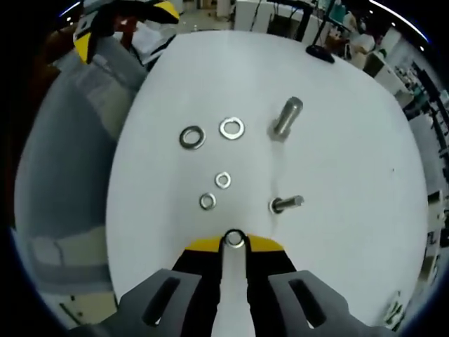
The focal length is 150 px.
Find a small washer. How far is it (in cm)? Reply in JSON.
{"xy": [233, 119], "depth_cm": 20.3}
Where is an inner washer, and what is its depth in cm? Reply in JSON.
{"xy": [223, 186], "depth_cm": 17.4}
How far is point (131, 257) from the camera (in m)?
0.140
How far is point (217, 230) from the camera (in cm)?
15.9
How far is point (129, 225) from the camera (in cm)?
15.4
